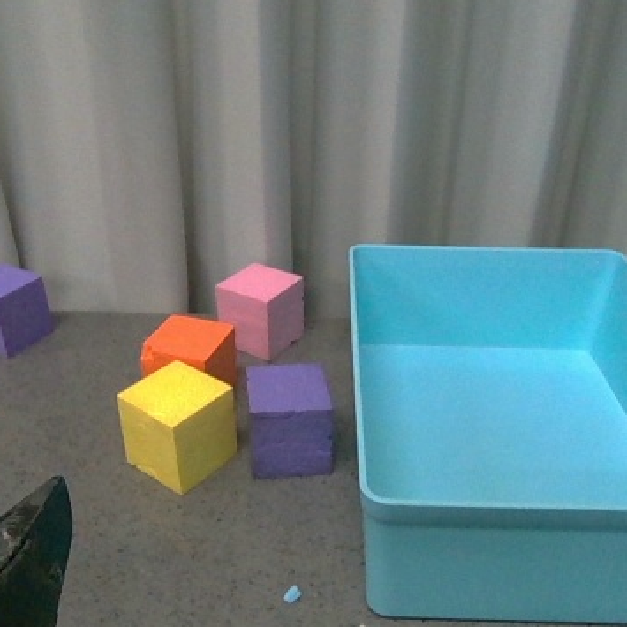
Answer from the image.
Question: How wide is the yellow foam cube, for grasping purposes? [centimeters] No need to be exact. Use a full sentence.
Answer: Measured across, the yellow foam cube comes to 9 cm.

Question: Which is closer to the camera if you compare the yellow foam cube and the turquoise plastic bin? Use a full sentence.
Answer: In the depth comparison of the yellow foam cube and the turquoise plastic bin, the closer one is the yellow foam cube.

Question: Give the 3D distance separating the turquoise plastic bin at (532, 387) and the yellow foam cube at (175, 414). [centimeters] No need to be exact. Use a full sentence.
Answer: Measured point to point, the turquoise plastic bin at (532, 387) and the yellow foam cube at (175, 414) are 32 cm apart.

